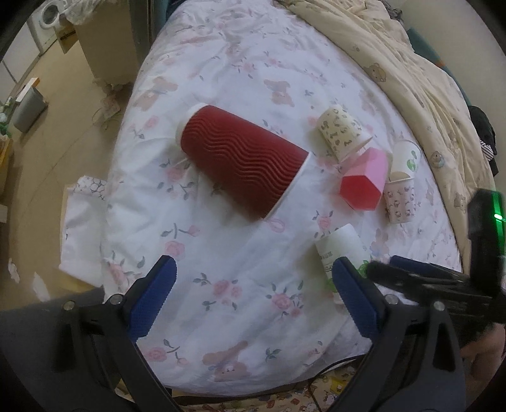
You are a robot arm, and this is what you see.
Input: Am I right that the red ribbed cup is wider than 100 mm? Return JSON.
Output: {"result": false}
